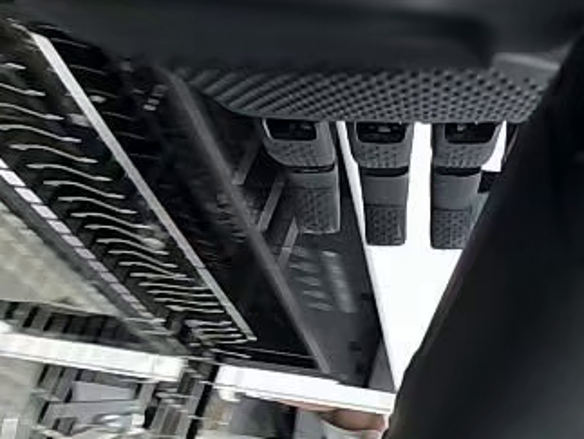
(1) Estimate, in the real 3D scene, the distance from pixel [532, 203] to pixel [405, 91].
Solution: 4.2 cm
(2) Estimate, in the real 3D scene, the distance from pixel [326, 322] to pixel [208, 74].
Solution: 51.8 cm
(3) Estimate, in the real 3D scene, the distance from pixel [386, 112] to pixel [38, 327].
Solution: 92.0 cm
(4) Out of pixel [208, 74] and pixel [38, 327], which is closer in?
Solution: Pixel [208, 74]
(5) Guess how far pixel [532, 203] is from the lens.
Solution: 4.2 cm
